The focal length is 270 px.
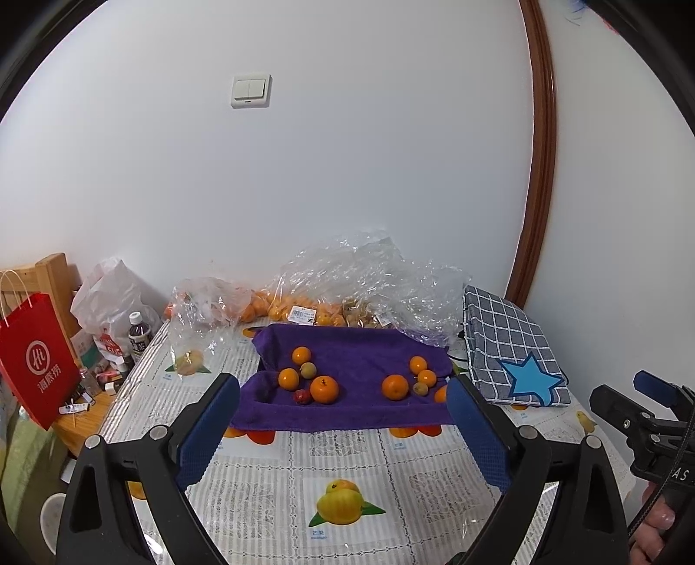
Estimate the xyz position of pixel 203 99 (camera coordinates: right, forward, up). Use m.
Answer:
(-0.324, 0.424, 0.470)

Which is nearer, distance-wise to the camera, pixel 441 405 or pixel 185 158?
pixel 441 405

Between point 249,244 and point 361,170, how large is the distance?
0.32m

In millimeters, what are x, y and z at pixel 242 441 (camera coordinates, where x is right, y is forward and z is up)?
(-134, 302, -185)

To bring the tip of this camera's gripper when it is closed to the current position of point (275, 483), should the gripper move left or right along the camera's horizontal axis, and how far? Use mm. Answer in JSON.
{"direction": "left", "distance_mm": 80}

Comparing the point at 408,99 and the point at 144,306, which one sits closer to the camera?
the point at 408,99

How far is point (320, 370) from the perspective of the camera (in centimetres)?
45.0

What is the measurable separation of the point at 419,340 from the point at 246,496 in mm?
408

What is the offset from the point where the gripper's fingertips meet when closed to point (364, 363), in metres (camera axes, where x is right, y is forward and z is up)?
(0.039, 0.349, -0.078)

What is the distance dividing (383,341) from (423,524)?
14.00 inches

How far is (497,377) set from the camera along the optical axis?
1.427ft

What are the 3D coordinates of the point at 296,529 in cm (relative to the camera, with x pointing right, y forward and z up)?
(-5.0, 20.5, -24.2)

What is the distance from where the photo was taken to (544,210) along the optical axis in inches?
23.03

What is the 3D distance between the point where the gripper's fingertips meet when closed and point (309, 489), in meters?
0.23

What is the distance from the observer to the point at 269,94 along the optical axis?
1.479 ft

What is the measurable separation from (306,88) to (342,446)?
689 millimetres

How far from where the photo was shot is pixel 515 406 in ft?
1.29

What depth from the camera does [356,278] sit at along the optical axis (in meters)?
0.61

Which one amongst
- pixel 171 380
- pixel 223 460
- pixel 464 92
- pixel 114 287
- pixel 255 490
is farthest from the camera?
pixel 464 92

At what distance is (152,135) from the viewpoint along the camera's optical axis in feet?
1.43

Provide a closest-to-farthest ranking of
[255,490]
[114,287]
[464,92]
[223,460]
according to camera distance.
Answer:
[255,490], [223,460], [114,287], [464,92]

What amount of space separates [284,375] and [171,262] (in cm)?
46.5

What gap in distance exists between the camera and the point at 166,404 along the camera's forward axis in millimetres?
322

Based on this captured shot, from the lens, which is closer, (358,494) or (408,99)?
(358,494)

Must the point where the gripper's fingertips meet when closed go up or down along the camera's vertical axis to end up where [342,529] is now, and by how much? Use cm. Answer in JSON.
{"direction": "down", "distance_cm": 21.1}

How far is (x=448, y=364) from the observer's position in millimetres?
448

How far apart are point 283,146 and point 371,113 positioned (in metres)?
0.22
